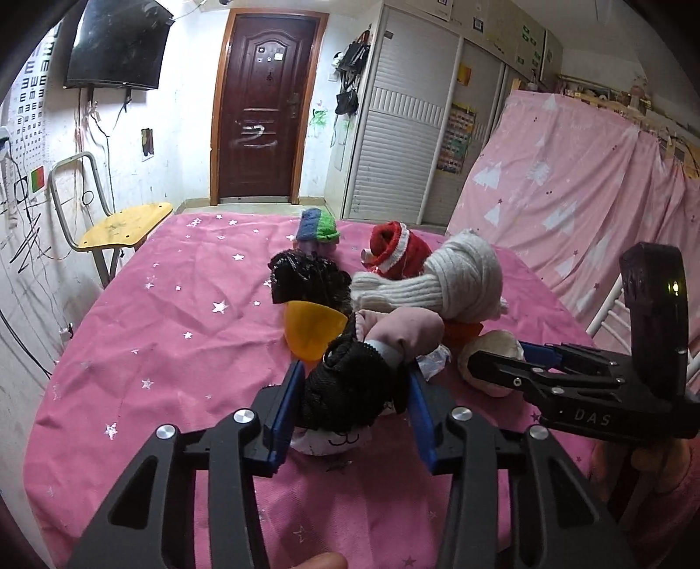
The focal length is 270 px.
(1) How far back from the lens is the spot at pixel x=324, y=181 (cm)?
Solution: Somewhere near 249.8 cm.
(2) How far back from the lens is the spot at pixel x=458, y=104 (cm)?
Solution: Somewhere near 176.2 cm.
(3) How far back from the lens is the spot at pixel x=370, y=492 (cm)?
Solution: Somewhere near 10.8 cm.
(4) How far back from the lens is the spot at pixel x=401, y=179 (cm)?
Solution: Somewhere near 207.7 cm.
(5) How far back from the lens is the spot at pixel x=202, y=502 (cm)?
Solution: Somewhere near 8.5 cm.
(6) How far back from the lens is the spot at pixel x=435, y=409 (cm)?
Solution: Somewhere near 8.1 cm.
